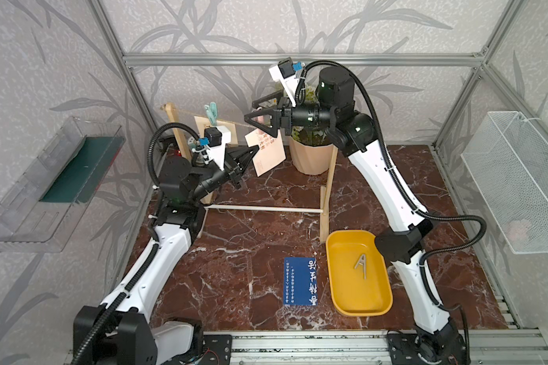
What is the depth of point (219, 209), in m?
1.028
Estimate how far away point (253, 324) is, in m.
0.793
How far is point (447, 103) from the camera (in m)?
1.121
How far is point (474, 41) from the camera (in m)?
0.936
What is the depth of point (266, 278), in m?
0.874
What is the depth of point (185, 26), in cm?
89.5
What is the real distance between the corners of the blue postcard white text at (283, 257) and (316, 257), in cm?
10.2
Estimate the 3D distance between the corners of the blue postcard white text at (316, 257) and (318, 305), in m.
0.136
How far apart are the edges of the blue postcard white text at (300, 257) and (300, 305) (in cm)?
14.0
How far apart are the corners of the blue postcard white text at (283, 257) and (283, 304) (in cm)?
13.6
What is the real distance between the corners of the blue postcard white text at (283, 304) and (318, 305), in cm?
9.9
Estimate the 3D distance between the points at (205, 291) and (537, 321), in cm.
92.0
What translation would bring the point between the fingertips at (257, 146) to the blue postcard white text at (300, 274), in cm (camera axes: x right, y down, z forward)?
11.2, 37.3, 19.0
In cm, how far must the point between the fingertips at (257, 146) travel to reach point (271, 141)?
4.2
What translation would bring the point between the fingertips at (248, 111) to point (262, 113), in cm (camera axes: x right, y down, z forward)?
3.5, 1.4, -5.2
